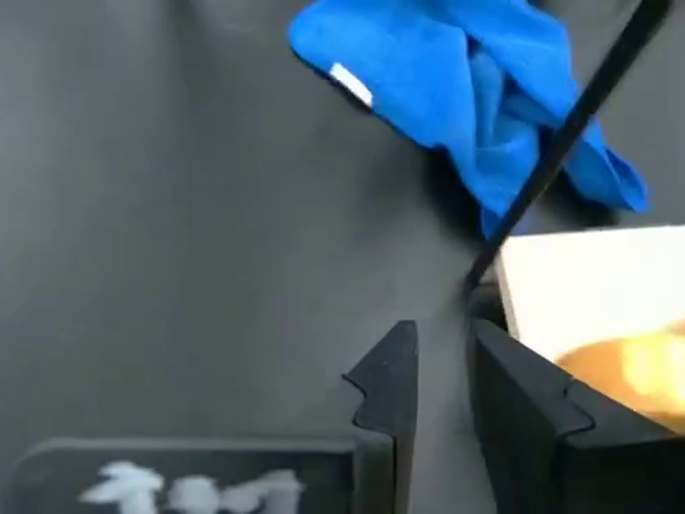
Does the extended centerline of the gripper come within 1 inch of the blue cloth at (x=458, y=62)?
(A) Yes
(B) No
(B)
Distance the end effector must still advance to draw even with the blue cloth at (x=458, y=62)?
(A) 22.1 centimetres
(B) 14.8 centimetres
(A)
